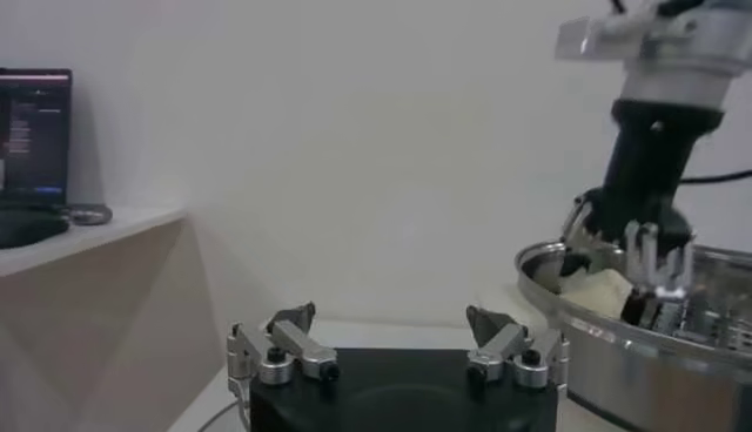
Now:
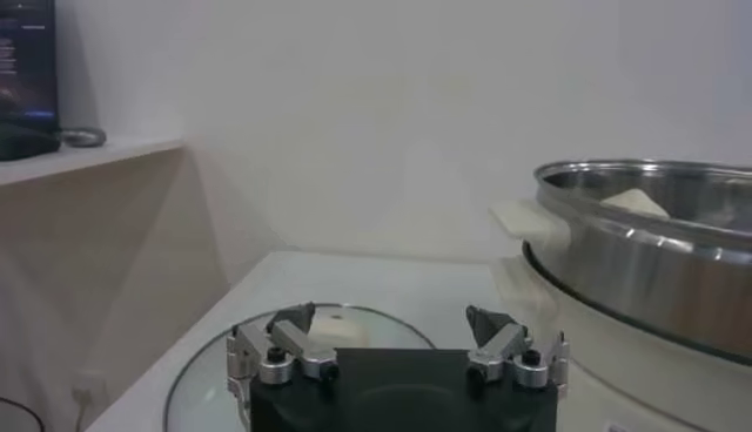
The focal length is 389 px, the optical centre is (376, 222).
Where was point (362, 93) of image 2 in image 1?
[355, 167]
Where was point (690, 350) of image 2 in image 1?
out of view
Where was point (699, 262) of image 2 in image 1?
[666, 367]
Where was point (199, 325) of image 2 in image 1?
[196, 403]
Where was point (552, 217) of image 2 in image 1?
[531, 308]
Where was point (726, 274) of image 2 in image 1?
[689, 379]
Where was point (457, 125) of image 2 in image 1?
[446, 195]
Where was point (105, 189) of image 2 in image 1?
[105, 258]
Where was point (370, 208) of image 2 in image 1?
[365, 274]
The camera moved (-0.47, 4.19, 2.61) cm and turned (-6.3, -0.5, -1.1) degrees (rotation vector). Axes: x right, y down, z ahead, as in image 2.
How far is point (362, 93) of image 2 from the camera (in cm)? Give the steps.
Same point in image 1: (355, 167)
Lens distortion: small
With the camera's turn undone = (355, 167) rotated by (6.3, 0.5, 1.1) degrees = (359, 122)
Disparity in y = 122 - 93 = 29 px
Pixels from centre = 122 - 222 = -100 px
Depth = (focal length * move down - pixels from centre * move ahead) / disparity = (389 * 4.19 - (-100) * 2.61) / 29 = (1629.91 - (-261)) / 29 = 1890.91 / 29 = 65.2 cm
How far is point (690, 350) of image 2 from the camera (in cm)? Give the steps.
Same point in image 1: out of view, so can't triangulate
Depth by eye ~ 21.8 cm
